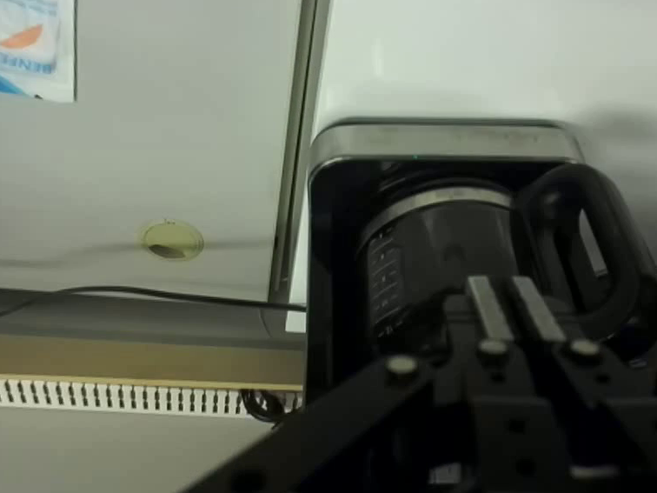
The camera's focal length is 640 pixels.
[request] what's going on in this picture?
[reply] a dark gripper is reaching in front of a black and silver coffee maker with a pot in it, sitting on a white surface.
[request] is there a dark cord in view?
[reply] yes, a thin dark cord runs along the left side of the photo.
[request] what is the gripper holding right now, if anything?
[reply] nothing that i can see
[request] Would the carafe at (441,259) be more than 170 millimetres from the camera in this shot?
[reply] Yes
